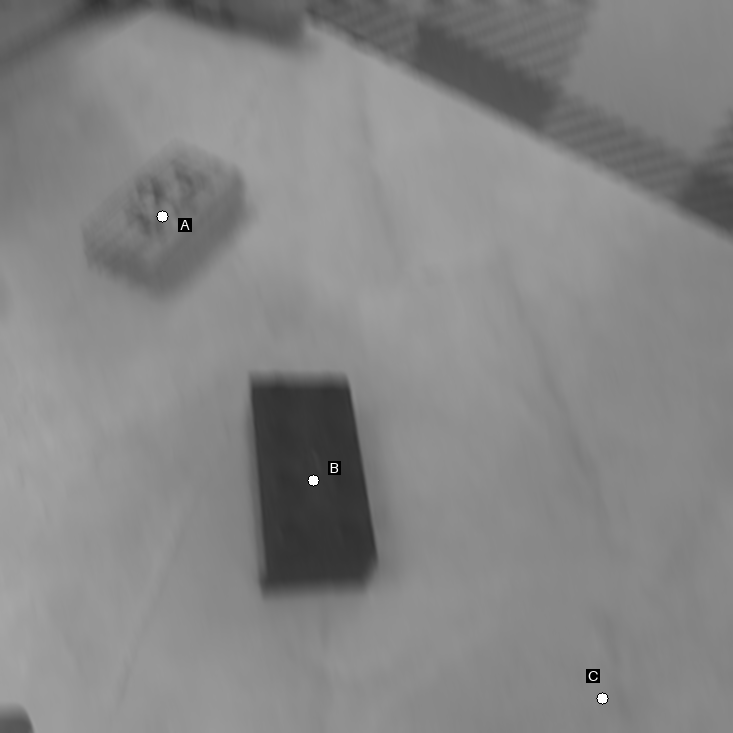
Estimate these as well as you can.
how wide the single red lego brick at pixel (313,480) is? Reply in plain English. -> Edge to edge, the single red lego brick at pixel (313,480) spans 0.031 m.
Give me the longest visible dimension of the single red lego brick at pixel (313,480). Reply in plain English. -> The longest side of the single red lego brick at pixel (313,480) is approximately 0.064 m.
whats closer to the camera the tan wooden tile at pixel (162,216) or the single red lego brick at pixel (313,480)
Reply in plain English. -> Of the tan wooden tile at pixel (162,216) and the single red lego brick at pixel (313,480), nearest the camera position is the single red lego brick.
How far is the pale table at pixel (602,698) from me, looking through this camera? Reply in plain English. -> In this image, the depth of the pale table at pixel (602,698) is roughly 0.246 m.
